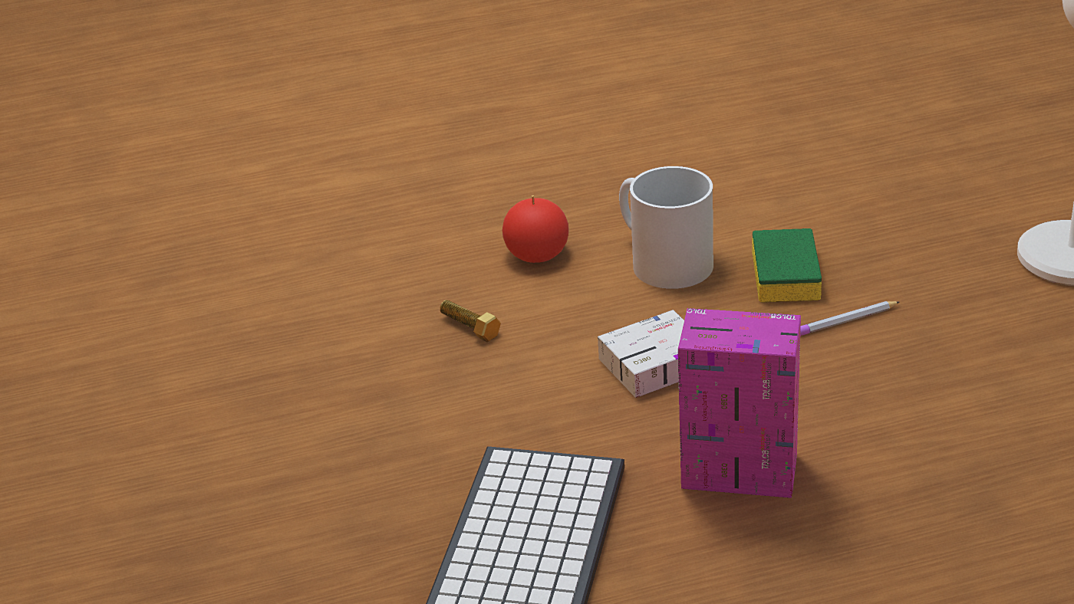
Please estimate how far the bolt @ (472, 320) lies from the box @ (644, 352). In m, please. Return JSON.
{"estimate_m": 0.20}
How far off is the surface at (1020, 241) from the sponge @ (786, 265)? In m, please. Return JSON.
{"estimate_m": 0.26}
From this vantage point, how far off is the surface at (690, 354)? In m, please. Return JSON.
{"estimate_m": 1.36}
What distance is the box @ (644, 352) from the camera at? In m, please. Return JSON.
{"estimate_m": 1.58}
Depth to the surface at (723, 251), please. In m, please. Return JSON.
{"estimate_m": 1.77}
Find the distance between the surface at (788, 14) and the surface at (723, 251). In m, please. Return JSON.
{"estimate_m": 0.62}
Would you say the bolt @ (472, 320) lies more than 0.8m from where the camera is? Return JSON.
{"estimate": true}
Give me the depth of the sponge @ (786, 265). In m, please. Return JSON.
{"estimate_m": 1.69}
